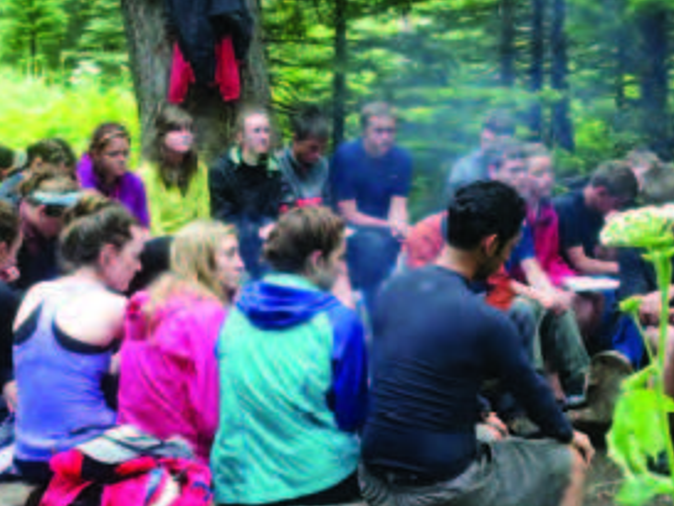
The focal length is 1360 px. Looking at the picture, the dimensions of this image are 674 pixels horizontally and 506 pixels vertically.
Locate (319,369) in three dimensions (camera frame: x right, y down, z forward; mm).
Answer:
(-60, 418, 4910)

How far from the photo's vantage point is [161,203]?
830 centimetres

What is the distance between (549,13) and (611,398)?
5749 millimetres

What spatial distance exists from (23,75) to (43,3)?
46.5 inches

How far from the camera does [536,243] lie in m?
7.63

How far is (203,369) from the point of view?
5284mm

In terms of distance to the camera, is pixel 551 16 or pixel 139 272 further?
pixel 551 16

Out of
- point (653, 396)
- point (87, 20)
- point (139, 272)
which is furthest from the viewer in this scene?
point (87, 20)

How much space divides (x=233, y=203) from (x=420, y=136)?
4160 millimetres

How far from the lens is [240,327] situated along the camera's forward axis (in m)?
5.01

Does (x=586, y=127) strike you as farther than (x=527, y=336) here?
Yes

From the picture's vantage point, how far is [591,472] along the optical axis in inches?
270

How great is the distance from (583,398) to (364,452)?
2.78 metres

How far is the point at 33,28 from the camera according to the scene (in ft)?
71.3

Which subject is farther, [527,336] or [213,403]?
[527,336]

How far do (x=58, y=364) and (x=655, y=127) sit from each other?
7.82m

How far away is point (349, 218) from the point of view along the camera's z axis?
8.94m

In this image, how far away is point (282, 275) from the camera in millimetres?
5027

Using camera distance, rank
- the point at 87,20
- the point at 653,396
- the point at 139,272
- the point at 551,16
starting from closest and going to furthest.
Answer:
the point at 653,396 → the point at 139,272 → the point at 551,16 → the point at 87,20

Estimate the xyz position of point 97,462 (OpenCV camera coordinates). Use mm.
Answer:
(-678, 598, 3922)

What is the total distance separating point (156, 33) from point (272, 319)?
14.5 feet

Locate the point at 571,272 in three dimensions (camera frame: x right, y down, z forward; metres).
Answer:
(1.35, 0.11, 7.75)

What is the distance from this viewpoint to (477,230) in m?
4.71
